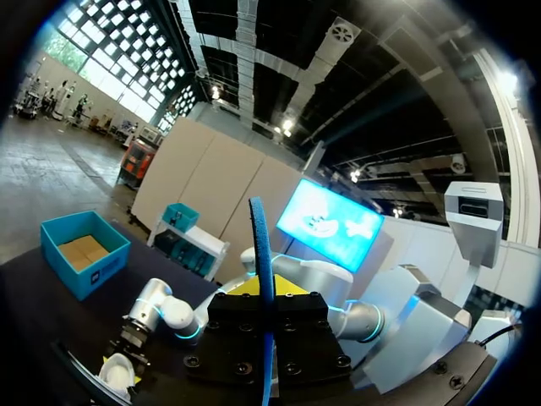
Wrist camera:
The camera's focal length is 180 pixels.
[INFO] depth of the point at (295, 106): 478.3 cm
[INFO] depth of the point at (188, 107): 678.8 cm
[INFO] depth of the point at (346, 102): 389.3 cm
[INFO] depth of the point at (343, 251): 167.3 cm
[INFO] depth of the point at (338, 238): 172.5 cm
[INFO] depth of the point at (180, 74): 557.8 cm
